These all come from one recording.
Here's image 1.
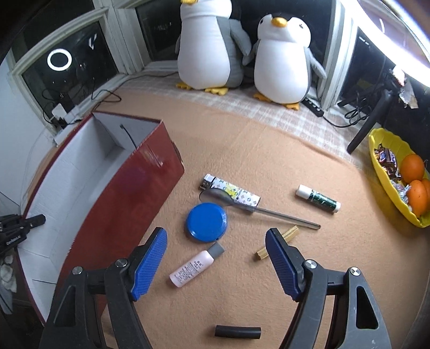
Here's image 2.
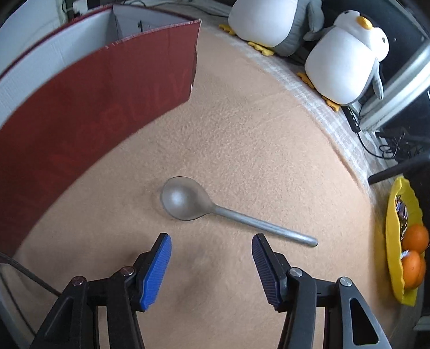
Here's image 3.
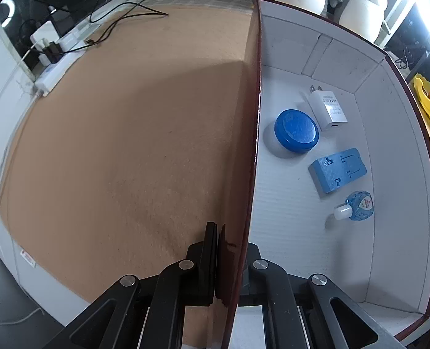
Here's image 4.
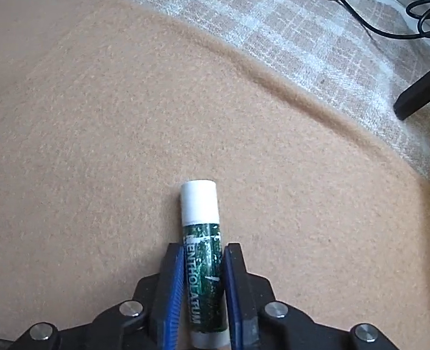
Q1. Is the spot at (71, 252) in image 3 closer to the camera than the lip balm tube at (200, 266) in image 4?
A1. no

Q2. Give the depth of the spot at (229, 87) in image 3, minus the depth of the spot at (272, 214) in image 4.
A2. 0.073 m

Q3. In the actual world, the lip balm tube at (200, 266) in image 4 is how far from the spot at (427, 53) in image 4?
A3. approx. 0.247 m

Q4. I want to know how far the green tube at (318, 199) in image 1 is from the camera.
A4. approx. 0.194 m

